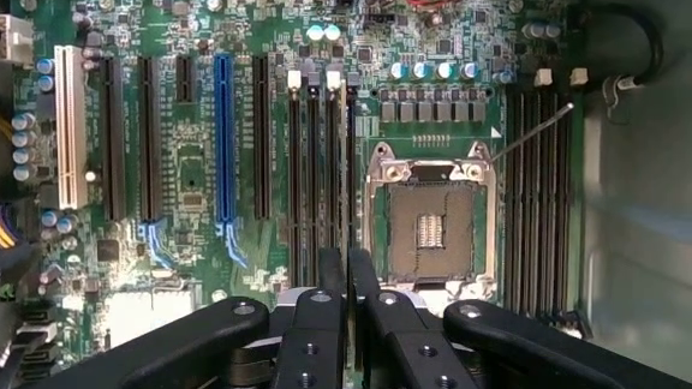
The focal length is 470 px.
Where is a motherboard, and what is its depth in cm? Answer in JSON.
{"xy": [215, 132], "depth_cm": 25.9}
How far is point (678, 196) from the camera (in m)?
0.213
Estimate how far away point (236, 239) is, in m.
0.266
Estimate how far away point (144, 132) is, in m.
0.256
